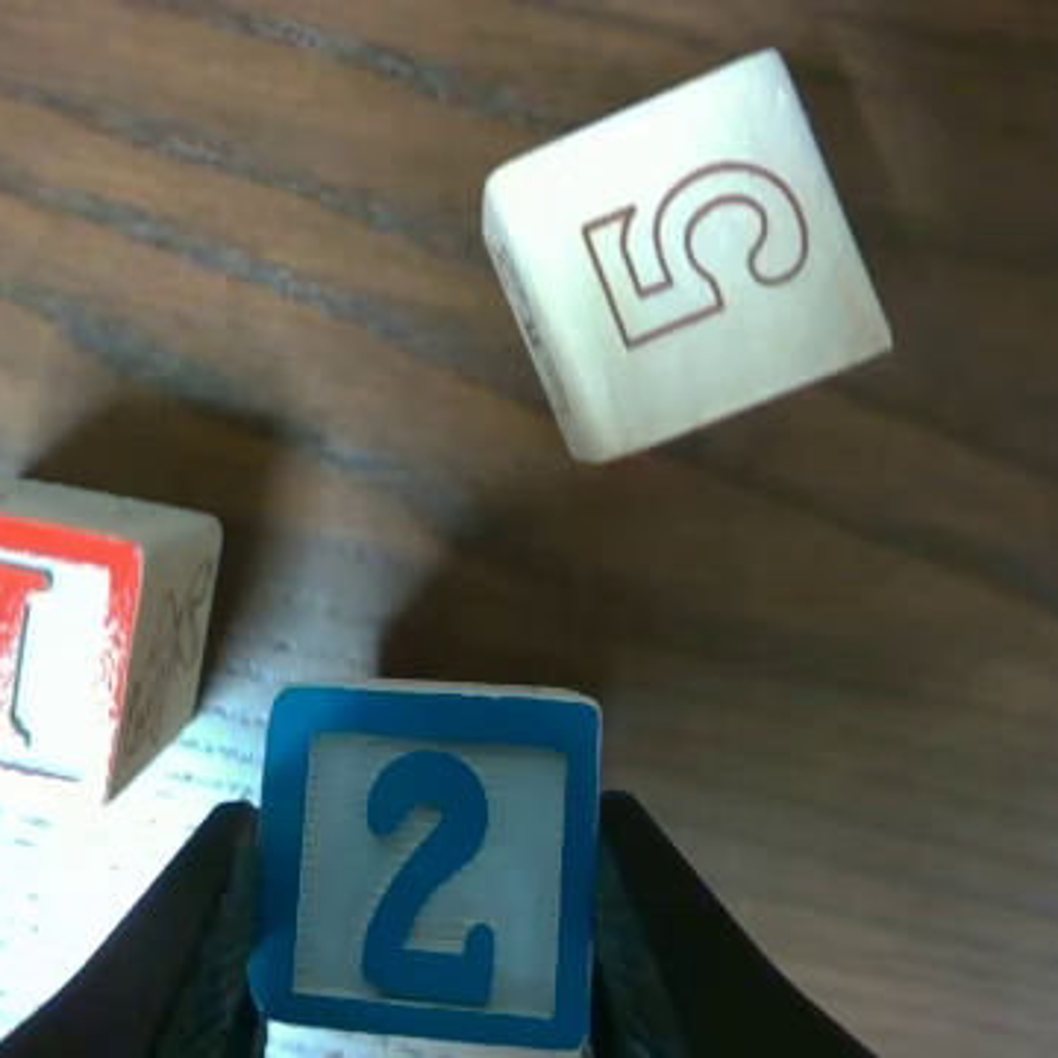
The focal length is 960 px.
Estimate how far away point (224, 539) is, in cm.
12.5
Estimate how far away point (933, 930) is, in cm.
12.3
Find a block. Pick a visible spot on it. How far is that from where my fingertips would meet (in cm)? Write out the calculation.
Where the fingertips would meet: at (403, 874), depth ~ 9.5 cm
Block: at (680, 265), depth ~ 8.9 cm
Forward = object depth - fingertip depth = 8.9 - 9.5 = -0.6 cm
Right of the fingertips ~ 2.6 cm
Down from the fingertips ~ -5.9 cm
Distance = sqrt(forward**2 + right**2 + down**2) = sqrt((-0.6)**2 + 2.6**2 + (-5.9)**2) = 6.5 cm
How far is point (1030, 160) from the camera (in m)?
0.114
